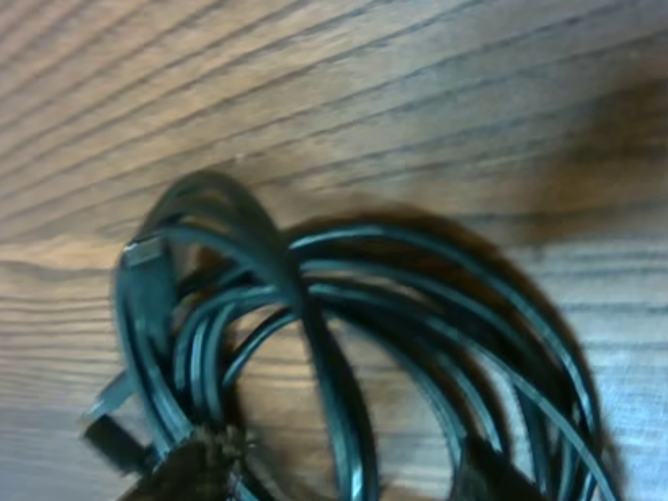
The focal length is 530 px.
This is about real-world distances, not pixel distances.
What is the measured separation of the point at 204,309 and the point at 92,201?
0.187 feet

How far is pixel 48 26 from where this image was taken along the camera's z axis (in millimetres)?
156

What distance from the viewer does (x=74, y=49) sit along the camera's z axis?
155mm

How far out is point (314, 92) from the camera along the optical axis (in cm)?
12.9

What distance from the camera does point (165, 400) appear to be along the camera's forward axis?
0.162 meters

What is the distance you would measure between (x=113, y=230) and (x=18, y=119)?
0.047m

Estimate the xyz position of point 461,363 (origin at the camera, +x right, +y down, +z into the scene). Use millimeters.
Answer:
(33, 29, 134)

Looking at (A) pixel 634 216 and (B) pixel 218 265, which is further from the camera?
(B) pixel 218 265

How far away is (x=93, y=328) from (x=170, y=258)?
0.227 ft

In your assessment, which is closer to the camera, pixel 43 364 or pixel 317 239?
pixel 317 239

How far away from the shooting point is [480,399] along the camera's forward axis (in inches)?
5.27

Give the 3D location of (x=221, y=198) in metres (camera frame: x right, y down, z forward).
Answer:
(-0.030, -0.014, 0.144)

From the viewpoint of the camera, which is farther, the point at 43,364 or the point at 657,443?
the point at 43,364

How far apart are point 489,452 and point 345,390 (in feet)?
0.110

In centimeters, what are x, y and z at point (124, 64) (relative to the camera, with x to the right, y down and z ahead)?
(-5.8, -5.2, 14.9)

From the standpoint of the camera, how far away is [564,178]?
112 mm

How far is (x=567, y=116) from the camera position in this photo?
10.8cm

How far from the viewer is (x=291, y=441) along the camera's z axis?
171 mm

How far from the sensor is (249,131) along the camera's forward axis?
0.140 metres

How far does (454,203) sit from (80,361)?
158 millimetres

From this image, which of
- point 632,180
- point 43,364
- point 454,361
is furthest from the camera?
point 43,364

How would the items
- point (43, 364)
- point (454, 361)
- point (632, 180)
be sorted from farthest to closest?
point (43, 364)
point (454, 361)
point (632, 180)

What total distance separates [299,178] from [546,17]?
0.221 feet
